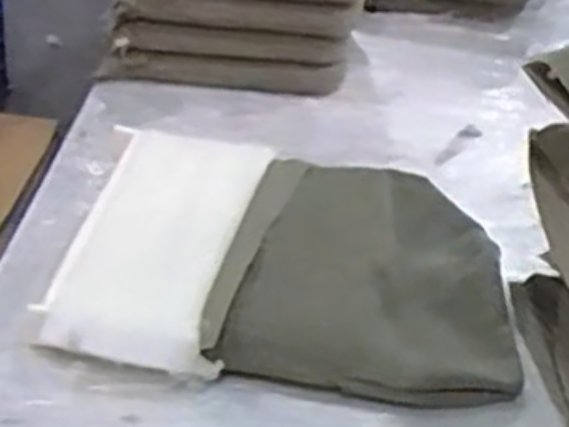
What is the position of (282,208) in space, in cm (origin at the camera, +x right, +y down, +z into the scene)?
(-0.4, -0.7, 136.4)

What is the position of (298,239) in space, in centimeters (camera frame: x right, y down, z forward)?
(1.8, 3.4, 128.9)

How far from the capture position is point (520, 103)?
1.832 m

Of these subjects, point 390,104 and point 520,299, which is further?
point 390,104

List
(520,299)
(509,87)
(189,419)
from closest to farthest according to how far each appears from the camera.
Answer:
1. (189,419)
2. (520,299)
3. (509,87)

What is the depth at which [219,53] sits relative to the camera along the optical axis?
1774 millimetres

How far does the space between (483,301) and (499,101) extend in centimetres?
63.3

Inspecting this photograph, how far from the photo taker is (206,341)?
3.678 feet

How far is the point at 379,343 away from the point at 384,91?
2.463 feet

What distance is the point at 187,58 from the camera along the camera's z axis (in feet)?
5.847

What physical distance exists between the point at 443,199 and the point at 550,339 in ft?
0.911

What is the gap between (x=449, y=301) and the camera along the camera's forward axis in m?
1.329

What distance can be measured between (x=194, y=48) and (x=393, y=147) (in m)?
0.428

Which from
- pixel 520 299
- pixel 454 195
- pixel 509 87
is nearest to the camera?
pixel 520 299

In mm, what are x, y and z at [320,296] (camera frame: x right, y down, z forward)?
(44, 102, 1201)

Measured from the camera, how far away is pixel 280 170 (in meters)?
1.463

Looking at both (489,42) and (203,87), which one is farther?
(489,42)

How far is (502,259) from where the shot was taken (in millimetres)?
1371

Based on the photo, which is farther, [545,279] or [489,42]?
[489,42]

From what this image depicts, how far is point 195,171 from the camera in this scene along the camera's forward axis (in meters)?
1.444

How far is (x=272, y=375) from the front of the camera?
3.808ft

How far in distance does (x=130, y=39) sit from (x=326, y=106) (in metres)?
0.383

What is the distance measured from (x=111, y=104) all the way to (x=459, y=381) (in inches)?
33.60
